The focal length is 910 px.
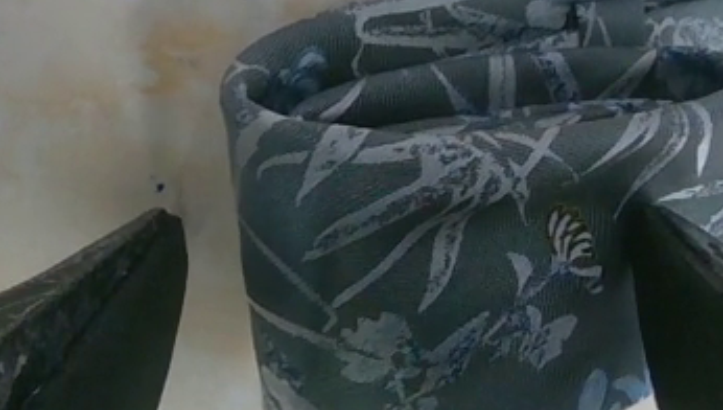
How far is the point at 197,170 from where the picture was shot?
15.6cm

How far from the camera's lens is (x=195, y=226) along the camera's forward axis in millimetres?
159

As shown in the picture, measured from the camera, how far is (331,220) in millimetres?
125

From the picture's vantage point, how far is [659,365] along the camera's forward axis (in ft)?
0.438

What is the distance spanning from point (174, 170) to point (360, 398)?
1.95 inches

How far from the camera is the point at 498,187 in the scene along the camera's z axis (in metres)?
0.128

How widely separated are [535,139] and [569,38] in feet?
0.140

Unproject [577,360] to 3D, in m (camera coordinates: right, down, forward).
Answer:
(0.034, 0.024, 0.144)

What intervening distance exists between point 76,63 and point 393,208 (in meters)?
0.057

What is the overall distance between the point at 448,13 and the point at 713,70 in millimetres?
48

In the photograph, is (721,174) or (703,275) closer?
(703,275)

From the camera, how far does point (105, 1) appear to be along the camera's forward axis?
14.2 centimetres

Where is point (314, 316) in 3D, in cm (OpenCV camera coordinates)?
(-0.6, 1.5, 13.1)

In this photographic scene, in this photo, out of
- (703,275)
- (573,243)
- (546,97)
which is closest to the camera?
(703,275)

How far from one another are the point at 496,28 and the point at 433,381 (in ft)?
0.208

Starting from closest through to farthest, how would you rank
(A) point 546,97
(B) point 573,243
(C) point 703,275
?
1. (C) point 703,275
2. (B) point 573,243
3. (A) point 546,97

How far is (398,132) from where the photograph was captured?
0.133 m

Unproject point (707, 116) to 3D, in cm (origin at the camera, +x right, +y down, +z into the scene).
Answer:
(5.4, -1.4, 13.8)

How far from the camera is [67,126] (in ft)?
0.480

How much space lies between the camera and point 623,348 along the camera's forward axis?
148 millimetres
